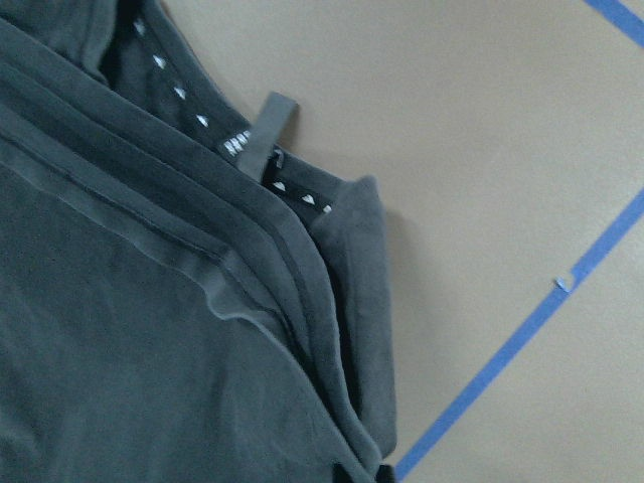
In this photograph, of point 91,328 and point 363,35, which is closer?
point 363,35

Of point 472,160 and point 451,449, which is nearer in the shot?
point 472,160

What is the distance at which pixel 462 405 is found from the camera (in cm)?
29.1

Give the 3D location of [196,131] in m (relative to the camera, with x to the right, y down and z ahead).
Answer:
(-0.072, -0.062, 0.266)

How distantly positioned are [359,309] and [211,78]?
0.514 feet

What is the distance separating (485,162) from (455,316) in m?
0.093

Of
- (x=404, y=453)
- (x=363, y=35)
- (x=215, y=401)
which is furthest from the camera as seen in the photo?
(x=404, y=453)

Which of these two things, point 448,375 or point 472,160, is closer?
point 472,160

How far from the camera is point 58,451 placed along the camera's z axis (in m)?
0.296

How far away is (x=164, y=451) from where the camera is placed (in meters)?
0.286

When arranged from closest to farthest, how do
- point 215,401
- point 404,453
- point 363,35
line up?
point 363,35, point 215,401, point 404,453

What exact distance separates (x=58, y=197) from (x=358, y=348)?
20.0 cm

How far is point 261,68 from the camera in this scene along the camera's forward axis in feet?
0.860

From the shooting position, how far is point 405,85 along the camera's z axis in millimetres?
257

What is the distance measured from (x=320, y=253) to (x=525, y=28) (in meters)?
0.161

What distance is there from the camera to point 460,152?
262 millimetres

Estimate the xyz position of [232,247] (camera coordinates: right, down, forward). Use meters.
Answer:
(-0.051, 0.004, 0.264)

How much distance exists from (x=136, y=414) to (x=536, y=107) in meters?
0.296

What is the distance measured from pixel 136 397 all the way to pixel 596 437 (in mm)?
286

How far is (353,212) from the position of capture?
0.222m

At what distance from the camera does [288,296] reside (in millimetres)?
242

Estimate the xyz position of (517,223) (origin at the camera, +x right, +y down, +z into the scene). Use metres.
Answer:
(0.111, -0.009, 0.267)

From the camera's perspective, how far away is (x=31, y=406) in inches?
11.61
